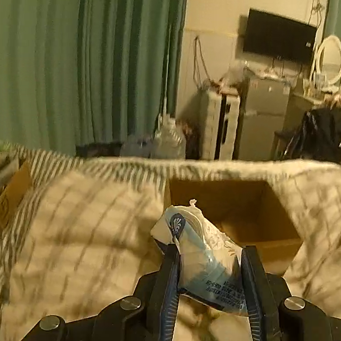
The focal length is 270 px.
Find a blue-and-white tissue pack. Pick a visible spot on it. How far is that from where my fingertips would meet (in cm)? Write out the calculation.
Where the fingertips would meet: at (210, 254), depth: about 13.1 cm
Blue-and-white tissue pack: at (199, 248), depth: about 10.3 cm
Ahead = object depth - fingertip depth = 10.3 - 13.1 = -2.8 cm
Right of the fingertips: about -0.4 cm
Down from the fingertips: about -1.0 cm
Distance = sqrt(ahead^2 + right^2 + down^2) = sqrt((-2.8)^2 + (-0.4)^2 + (-1.0)^2) = 3.0 cm
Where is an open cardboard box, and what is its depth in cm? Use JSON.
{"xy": [256, 230], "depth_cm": 57.8}
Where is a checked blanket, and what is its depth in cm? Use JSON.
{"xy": [80, 235], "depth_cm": 42.2}
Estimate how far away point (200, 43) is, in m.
2.204
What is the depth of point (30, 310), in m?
0.279
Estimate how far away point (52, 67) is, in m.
1.428
